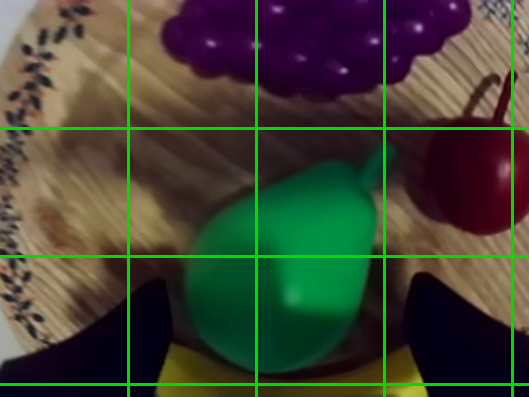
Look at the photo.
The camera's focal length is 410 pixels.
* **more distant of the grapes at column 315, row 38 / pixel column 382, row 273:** pixel column 382, row 273
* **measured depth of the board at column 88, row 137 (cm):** 18.2
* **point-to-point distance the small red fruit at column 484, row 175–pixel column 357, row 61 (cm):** 6.0
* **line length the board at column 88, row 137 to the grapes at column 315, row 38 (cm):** 11.6
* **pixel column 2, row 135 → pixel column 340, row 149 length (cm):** 16.9
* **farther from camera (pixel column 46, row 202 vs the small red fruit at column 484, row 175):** pixel column 46, row 202
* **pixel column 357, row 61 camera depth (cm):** 13.4
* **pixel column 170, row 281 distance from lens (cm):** 19.2
